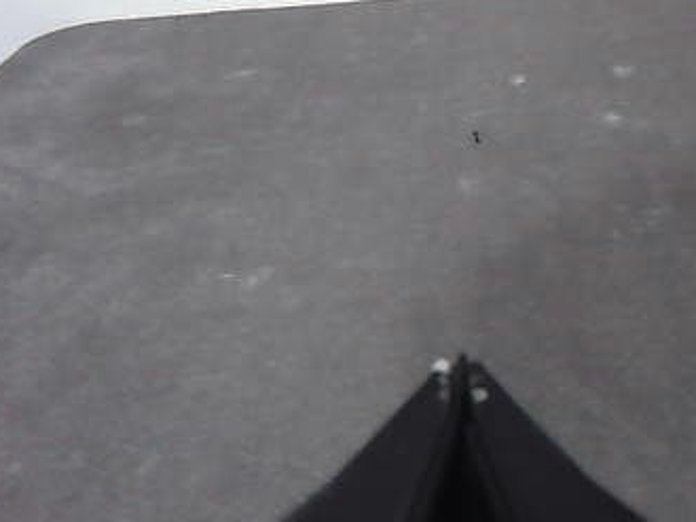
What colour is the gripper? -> The gripper is black.
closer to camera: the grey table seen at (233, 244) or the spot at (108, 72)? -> The grey table seen at (233, 244).
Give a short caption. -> Gripper over a bare, speckled grey surface
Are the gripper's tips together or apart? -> Close together
